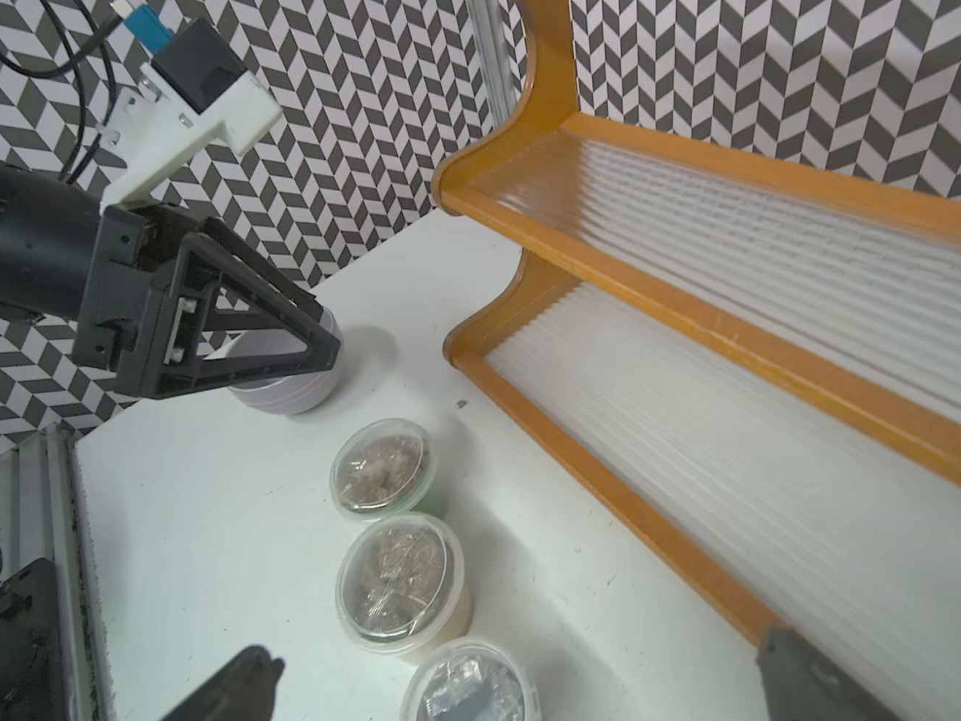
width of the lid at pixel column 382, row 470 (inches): 2.9
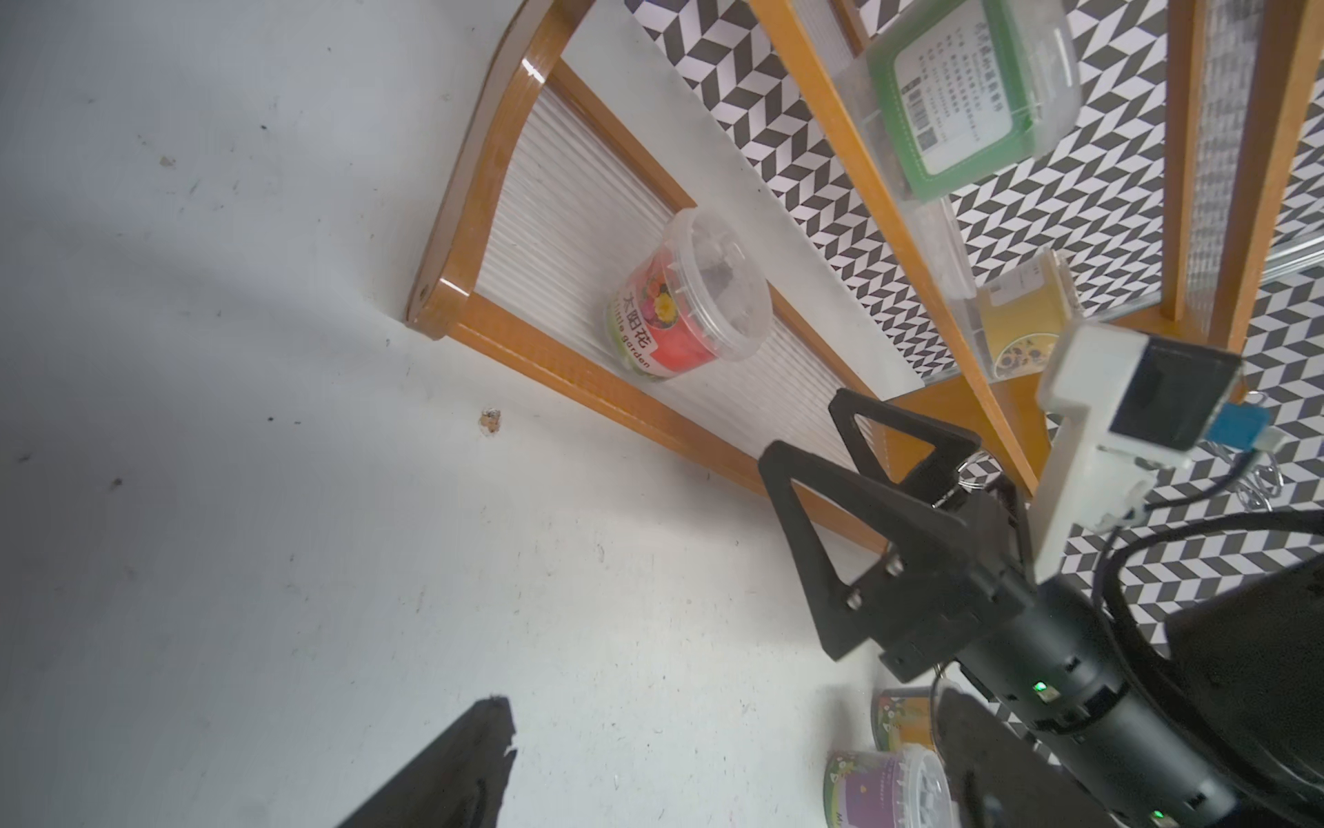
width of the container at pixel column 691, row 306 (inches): 2.7
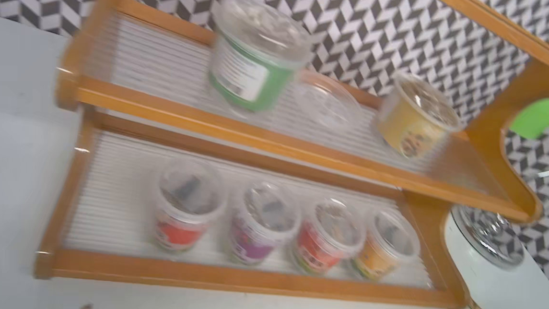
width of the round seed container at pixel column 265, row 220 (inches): 3.0
